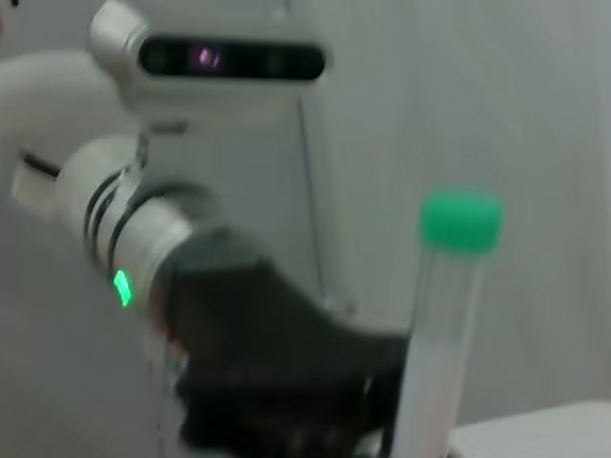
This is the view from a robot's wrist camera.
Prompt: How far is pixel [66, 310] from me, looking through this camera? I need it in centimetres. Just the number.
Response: 224.2

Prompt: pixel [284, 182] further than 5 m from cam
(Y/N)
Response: N

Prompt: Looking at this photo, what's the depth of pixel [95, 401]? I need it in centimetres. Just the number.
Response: 226.8

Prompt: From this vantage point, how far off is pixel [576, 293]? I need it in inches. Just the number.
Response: 49.9

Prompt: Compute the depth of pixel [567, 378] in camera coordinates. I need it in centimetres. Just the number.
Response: 130.6

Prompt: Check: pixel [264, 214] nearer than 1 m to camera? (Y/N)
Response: N

